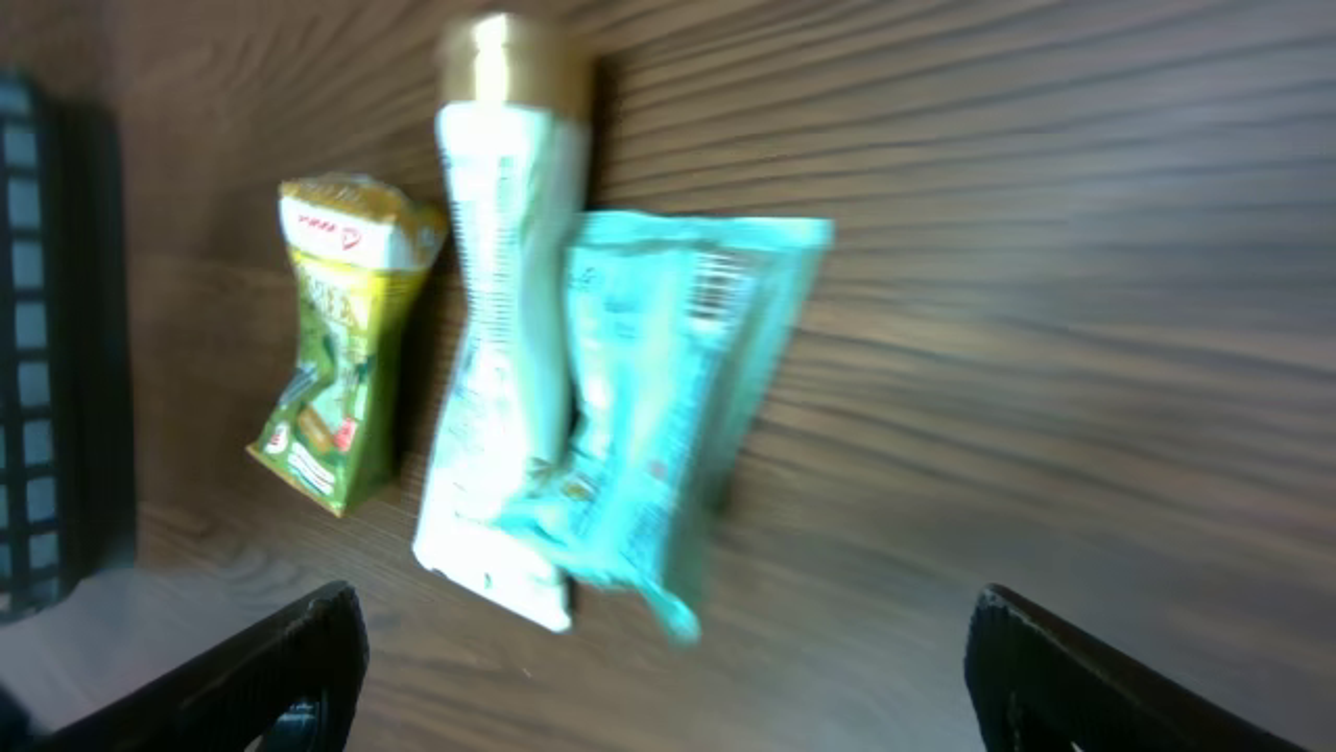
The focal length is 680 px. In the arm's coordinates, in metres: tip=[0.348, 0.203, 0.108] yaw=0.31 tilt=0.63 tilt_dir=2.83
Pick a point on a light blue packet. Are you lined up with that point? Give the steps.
Light blue packet: pixel (689, 285)
Where the gripper would land if lowered straight down: (874, 463)
Offset right in the image ≈ -0.048 m
Offset up in the image ≈ 0.052 m
Image right, in the arm's axes = (cos(yaw), sin(yaw)) = (cos(0.31), sin(0.31)) = (0.952, 0.305)
Image up, in the arm's axes = (-sin(yaw), cos(yaw)) = (-0.305, 0.952)
Move = offset right · image right + offset up · image up = -0.048 · (0.952, 0.305) + 0.052 · (-0.305, 0.952) = (-0.062, 0.035) m
Goal = tip + move = (0.348, 0.203) + (-0.062, 0.035) = (0.286, 0.238) m
Length of the move = √((-0.062)² + 0.035²) = 0.071 m
Lined up (within 0.02 m)? 0.071 ≥ 0.02, so no
